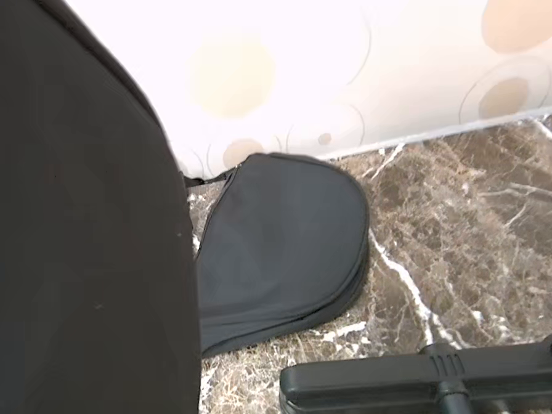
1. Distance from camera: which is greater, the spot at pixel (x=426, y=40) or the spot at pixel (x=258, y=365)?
the spot at pixel (x=426, y=40)
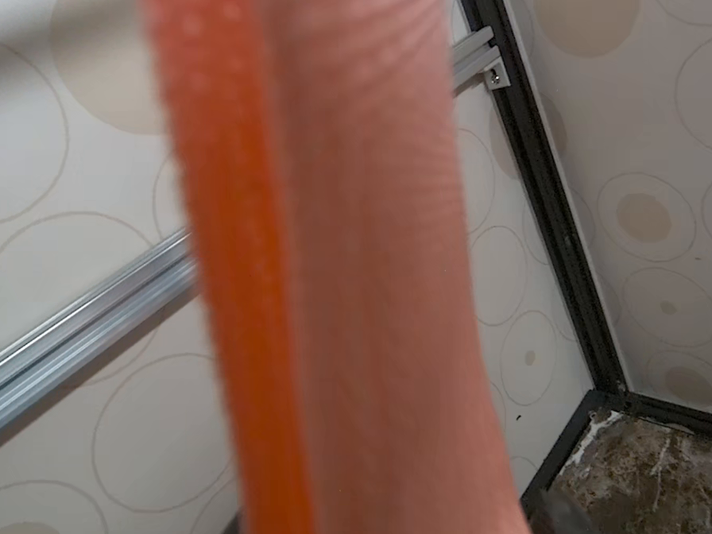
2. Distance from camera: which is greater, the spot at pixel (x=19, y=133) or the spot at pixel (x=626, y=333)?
the spot at pixel (x=626, y=333)
